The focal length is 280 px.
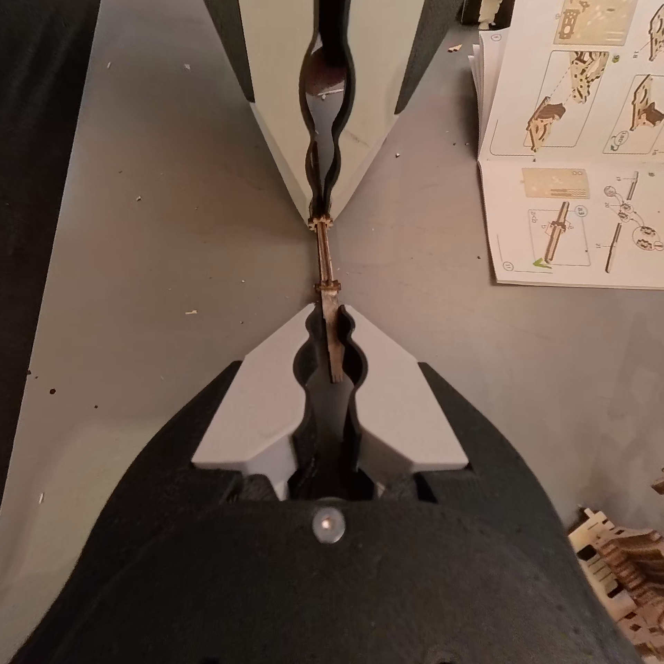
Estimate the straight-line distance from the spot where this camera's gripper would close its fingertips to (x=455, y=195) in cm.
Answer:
11.0

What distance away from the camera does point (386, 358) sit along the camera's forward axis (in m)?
0.095

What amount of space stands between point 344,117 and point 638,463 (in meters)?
0.219

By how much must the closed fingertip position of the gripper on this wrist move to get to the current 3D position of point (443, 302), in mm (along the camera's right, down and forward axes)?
(64, -2, 8)

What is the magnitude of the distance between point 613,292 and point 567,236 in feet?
0.138

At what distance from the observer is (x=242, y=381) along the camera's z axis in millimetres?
85

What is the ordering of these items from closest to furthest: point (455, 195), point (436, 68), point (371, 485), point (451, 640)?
point (451, 640)
point (371, 485)
point (455, 195)
point (436, 68)

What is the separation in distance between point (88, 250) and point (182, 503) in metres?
0.169

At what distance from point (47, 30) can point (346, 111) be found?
0.250m

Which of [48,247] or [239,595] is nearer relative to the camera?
[239,595]

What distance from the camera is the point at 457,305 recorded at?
160 millimetres

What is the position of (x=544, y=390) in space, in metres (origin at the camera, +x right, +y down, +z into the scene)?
(0.114, 0.032, 0.150)

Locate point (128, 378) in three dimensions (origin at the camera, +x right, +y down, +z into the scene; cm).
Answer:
(-10.4, 2.4, 14.2)

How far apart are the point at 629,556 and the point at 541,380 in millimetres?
76

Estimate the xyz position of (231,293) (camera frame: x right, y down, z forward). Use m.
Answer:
(-0.056, -0.022, 0.156)

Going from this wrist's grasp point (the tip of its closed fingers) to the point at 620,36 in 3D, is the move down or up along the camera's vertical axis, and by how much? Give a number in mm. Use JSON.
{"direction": "up", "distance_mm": 150}

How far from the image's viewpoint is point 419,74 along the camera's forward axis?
10.7 centimetres

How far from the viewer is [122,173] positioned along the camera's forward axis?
0.171m

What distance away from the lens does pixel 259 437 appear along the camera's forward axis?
6.8 cm

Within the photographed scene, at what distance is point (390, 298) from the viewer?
15.9cm

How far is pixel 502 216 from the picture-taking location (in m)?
0.174

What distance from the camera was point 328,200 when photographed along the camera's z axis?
142mm

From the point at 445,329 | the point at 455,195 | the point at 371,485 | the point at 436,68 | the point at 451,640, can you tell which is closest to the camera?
the point at 451,640

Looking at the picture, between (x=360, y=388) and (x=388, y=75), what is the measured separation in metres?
0.119

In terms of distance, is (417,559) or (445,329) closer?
(417,559)

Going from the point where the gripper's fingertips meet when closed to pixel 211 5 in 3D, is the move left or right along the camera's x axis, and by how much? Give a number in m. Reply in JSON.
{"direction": "left", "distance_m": 0.040}

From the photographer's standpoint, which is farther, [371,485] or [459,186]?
[459,186]
